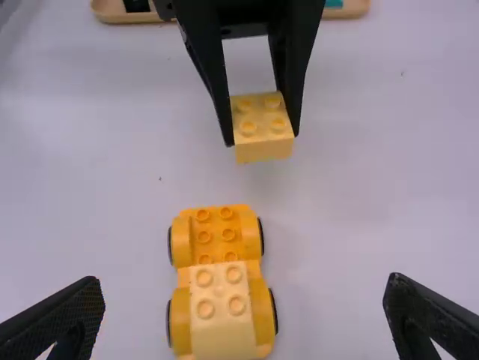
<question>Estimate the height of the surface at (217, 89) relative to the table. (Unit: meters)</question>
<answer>0.103 m</answer>
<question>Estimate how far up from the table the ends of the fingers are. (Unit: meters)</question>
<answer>0.102 m</answer>
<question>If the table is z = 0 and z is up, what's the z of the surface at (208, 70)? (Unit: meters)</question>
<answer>0.111 m</answer>
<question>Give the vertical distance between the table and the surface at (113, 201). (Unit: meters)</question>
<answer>0.000 m</answer>
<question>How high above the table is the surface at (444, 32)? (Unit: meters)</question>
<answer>0.000 m</answer>
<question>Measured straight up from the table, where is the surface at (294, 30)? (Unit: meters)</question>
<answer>0.123 m</answer>
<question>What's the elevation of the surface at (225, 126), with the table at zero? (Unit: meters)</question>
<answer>0.087 m</answer>
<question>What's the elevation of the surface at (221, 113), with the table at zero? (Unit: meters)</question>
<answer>0.093 m</answer>
